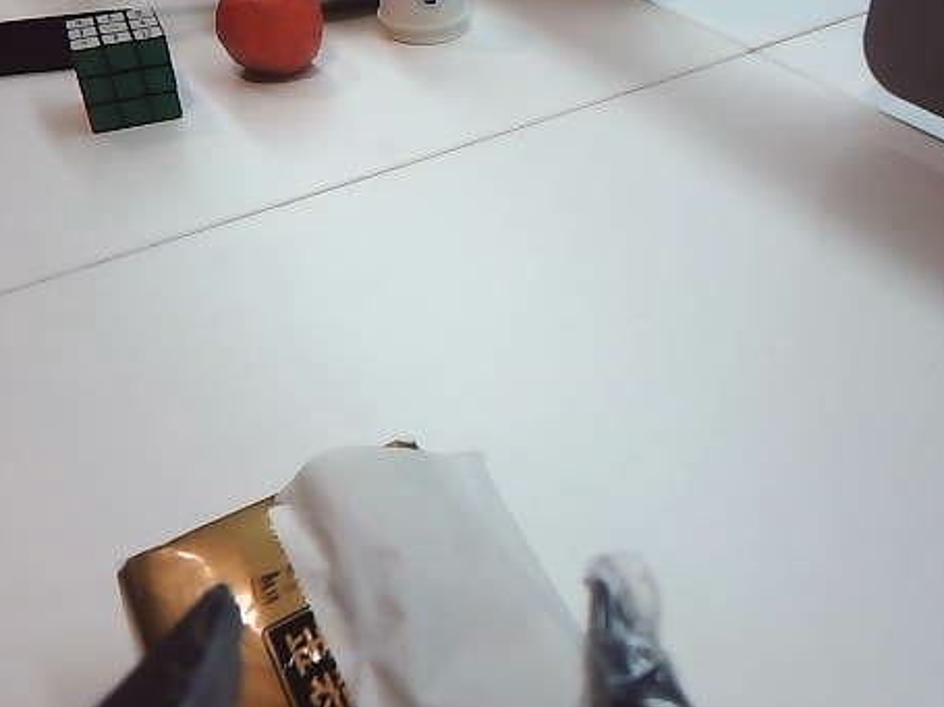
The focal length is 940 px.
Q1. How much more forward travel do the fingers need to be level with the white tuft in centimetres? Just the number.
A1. 11.0

